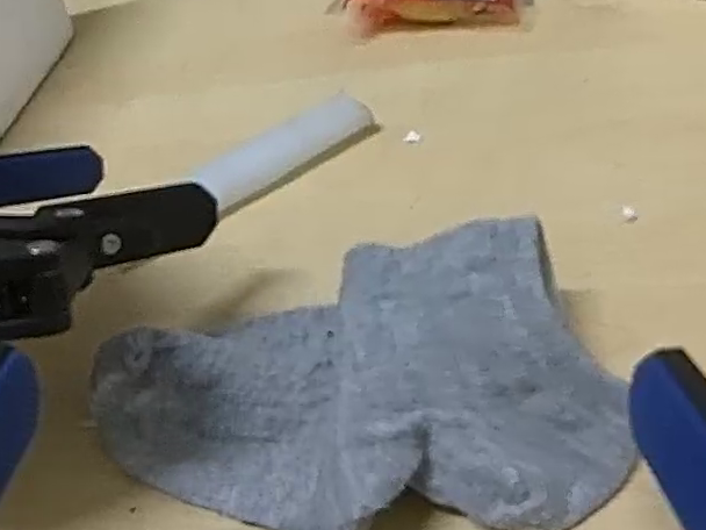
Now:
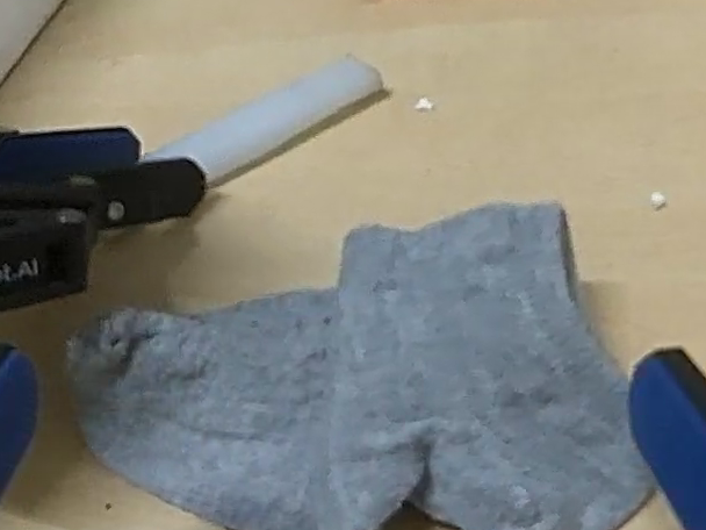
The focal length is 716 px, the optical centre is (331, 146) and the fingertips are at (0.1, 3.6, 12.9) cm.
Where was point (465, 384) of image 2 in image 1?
[456, 378]
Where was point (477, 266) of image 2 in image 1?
[464, 274]
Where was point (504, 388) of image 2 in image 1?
[491, 381]
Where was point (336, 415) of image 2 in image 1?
[342, 407]
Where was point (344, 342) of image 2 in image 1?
[346, 347]
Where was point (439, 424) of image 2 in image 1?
[434, 414]
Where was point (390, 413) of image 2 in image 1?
[390, 404]
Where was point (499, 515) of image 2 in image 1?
[492, 493]
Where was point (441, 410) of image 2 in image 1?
[435, 402]
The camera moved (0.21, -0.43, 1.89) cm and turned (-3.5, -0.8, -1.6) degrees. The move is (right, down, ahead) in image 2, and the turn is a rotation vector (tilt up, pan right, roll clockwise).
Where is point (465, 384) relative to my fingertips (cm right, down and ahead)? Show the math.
In image 1: (456, 378)
Lens distortion: small
With the camera's turn undone = (456, 378) rotated by (3.5, 0.8, 1.6) degrees = (458, 335)
Disparity in y = 335 - 384 = -49 px
Pixels from centre = 335 - 146 = 189 px
Depth = (focal length * move down - pixels from centre * move ahead) / disparity = (716 * (-0.43) - 189 * 1.89) / (-49) = (-307.88 - 357.21) / (-49) = -665.09 / (-49) = 13.6 cm
Right of the camera ~ 2.7 cm
Down from the camera ~ 4.7 cm
From the fingertips = (right, down, depth) - fingertips = (2.7, 4.7, 13.6) - (0.1, 3.6, 12.9) = (2.6, 1.1, 0.7) cm
Is that point where the fingertips would close? maybe
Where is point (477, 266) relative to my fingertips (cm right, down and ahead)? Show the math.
In image 1: (464, 274)
Lens distortion: small
With the camera's turn undone = (464, 274) rotated by (3.5, 0.8, 1.6) degrees = (470, 233)
Disparity in y = 233 - 266 = -33 px
Pixels from centre = 233 - 146 = 87 px
Depth = (focal length * move down - pixels from centre * move ahead) / disparity = (716 * (-0.43) - 87 * 1.89) / (-33) = (-307.88 - 164.43) / (-33) = -472.31 / (-33) = 14.3 cm
Right of the camera = (x - centre x) * depth / focal length = (477 - 331) * 14.3 / 716 = 2.9 cm
Down from the camera = (y - centre y) * depth / focal length = (266 - 146) * 14.3 / 716 = 2.4 cm
From the fingertips = (right, down, depth) - fingertips = (2.9, 2.4, 14.3) - (0.1, 3.6, 12.9) = (2.8, -1.2, 1.4) cm
Is that point where the fingertips would close? no
